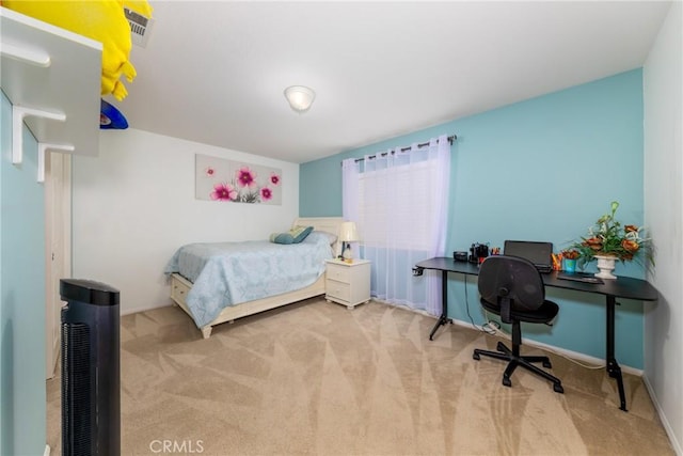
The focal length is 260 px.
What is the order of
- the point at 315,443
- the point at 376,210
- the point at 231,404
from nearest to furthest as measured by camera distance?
the point at 315,443, the point at 231,404, the point at 376,210

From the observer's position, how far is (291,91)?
84.7 inches

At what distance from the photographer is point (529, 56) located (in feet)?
5.88

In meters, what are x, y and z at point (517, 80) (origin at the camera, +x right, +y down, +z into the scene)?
(1.42, -1.19, 2.10)

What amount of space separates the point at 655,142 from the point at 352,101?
7.15ft

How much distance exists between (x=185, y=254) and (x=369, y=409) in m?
2.69

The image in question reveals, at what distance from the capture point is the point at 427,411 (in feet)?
5.08

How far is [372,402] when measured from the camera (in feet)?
5.35

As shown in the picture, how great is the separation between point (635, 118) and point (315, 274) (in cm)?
332

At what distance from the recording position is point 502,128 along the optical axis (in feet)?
8.41

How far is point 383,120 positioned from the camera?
2.88 meters

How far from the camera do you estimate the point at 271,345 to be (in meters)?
2.33

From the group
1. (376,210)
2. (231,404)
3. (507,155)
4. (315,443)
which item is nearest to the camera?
(315,443)

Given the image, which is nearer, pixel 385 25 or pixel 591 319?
pixel 385 25

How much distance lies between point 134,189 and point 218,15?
2.58m

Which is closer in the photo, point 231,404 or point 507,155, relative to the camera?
point 231,404

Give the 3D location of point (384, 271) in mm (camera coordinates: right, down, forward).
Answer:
(587, 595, 3520)

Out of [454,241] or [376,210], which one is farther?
[376,210]

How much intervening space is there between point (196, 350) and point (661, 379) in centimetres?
324

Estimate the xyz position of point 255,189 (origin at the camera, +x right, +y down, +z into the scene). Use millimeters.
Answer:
(-1412, -632, 4258)

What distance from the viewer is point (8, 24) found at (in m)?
0.45

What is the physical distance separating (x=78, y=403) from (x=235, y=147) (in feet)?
12.3

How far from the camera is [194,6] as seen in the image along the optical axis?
1.40 meters
